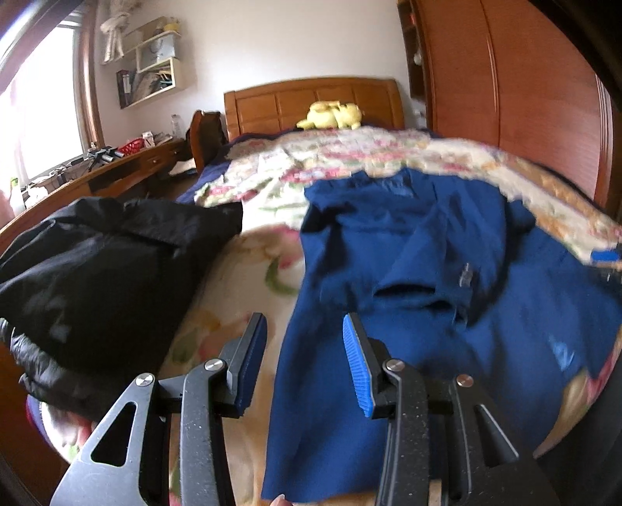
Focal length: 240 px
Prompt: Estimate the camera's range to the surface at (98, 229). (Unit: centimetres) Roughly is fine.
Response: 21 cm

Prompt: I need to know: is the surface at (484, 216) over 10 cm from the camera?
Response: Yes

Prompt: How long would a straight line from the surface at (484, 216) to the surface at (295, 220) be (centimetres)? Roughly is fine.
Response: 34 cm

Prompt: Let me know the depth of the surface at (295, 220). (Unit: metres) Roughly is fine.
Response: 0.44 m

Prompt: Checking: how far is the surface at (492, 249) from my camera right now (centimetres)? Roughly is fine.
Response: 24 cm

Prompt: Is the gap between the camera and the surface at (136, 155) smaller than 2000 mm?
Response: Yes

